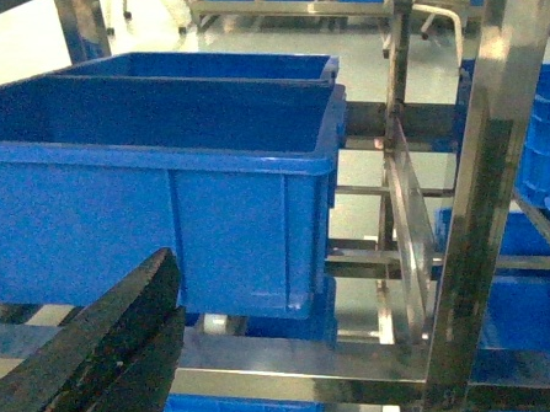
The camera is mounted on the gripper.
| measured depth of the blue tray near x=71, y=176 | 439 mm. |
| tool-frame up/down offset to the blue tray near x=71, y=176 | 172 mm down. |
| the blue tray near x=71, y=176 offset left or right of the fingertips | 247 mm left. |
